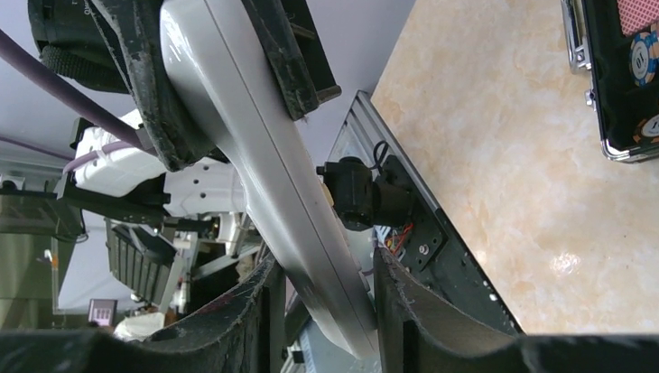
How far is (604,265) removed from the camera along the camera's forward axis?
0.32 meters

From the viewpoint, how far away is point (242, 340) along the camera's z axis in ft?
0.24

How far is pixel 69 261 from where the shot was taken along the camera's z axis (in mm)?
3158

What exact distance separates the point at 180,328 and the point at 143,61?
2.22 inches

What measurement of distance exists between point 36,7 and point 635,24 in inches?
16.06

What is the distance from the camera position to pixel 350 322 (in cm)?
12.3

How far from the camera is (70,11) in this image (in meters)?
0.20

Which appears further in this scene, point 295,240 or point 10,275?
point 10,275

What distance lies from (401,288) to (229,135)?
5.7 cm

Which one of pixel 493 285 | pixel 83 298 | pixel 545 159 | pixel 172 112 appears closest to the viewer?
pixel 172 112

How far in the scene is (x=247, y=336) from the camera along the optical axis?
0.255 ft

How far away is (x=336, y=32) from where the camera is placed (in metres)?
0.71

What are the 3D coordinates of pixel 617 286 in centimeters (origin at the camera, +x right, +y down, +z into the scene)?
(23.8, 8.3, 30.8)

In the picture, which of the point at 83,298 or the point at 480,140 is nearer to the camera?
the point at 480,140

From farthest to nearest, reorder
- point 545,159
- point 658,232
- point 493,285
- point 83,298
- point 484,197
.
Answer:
point 83,298 > point 484,197 > point 493,285 > point 545,159 > point 658,232

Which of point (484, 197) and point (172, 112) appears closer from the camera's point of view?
point (172, 112)

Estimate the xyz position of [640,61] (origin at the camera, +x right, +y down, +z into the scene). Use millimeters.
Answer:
(241, -97, 294)

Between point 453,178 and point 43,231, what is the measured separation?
77.6 centimetres

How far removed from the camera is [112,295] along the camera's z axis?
3310mm

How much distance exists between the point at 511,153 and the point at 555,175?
63 millimetres

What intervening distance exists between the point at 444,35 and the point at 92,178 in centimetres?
48.7

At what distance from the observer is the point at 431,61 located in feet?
1.92

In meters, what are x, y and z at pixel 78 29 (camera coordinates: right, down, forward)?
(-0.128, -0.080, 0.205)
